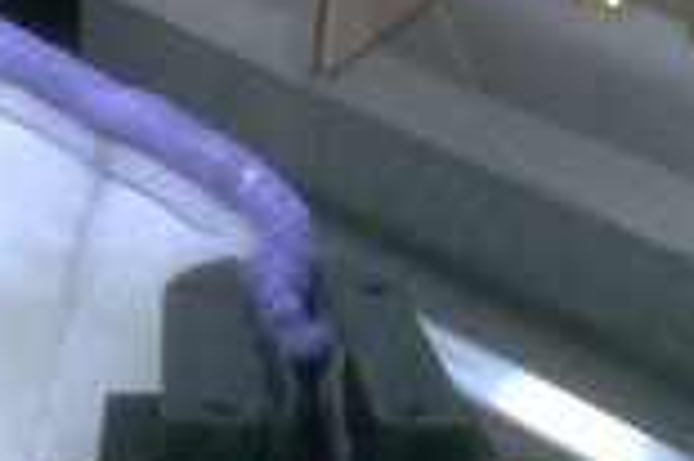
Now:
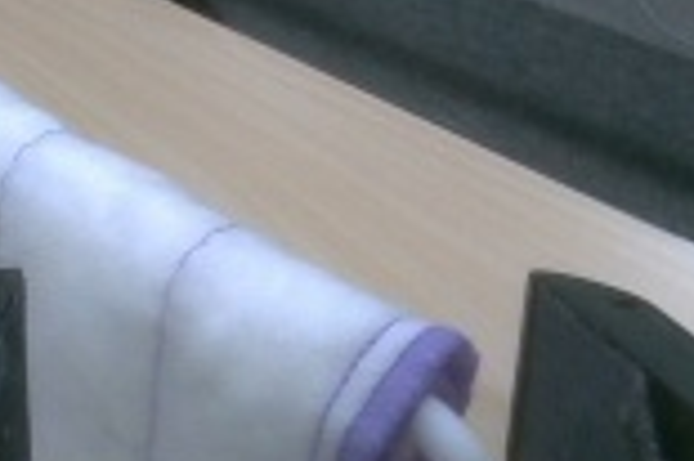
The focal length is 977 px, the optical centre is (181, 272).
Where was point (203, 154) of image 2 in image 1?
hidden
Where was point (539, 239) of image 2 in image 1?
out of view
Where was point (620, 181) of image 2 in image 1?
[472, 312]
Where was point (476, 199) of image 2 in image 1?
hidden
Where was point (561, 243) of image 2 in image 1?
out of view
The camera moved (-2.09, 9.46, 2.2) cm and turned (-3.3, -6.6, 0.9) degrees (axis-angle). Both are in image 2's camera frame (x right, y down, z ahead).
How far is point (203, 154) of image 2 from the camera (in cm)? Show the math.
In image 1: hidden, so can't triangulate
Depth ≈ 48.6 cm
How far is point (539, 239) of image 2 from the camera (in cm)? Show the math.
In image 1: out of view, so can't triangulate
Depth ≈ 42.9 cm
